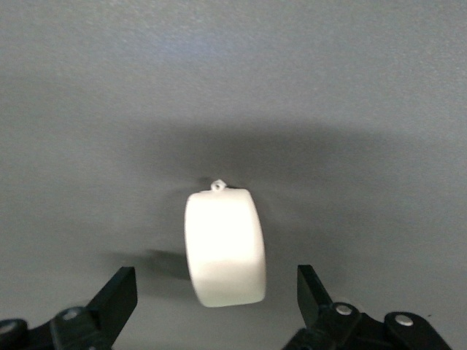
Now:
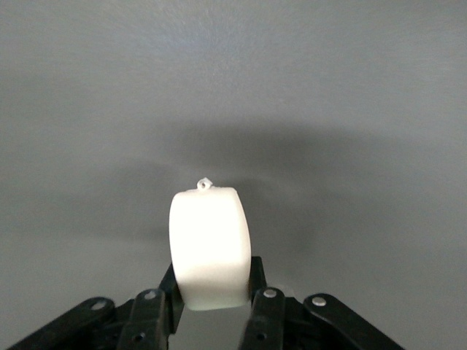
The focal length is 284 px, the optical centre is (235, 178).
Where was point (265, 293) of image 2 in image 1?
on the gripper
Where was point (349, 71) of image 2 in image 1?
[406, 47]
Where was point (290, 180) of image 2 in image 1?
[324, 191]
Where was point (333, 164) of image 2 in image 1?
[379, 170]
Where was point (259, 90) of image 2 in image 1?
[286, 74]
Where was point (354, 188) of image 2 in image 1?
[404, 201]
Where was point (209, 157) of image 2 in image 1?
[219, 162]
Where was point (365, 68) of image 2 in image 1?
[427, 42]
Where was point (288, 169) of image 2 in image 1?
[321, 177]
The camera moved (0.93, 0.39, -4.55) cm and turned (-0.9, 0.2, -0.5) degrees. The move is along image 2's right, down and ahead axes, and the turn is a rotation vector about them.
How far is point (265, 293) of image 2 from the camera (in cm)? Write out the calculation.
In image 1: it moves with the camera, so can't triangulate
Depth ~ 11.8 cm
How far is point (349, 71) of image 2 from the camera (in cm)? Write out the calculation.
In image 1: (406, 47)
Lens distortion: small
Without the rotation = (406, 47) rotated by (0.9, -0.2, 0.5) degrees = (407, 43)
Parallax in x = 407 - 349 = 58 px
Pixels from centre = 407 - 235 = 172 px
Depth = (focal length * move right - pixels from centre * move ahead) / parallax = (284 * 0.93 - 172 * (-4.55)) / 58 = (264.12 - (-782.6)) / 58 = 1046.72 / 58 = 18.0 cm
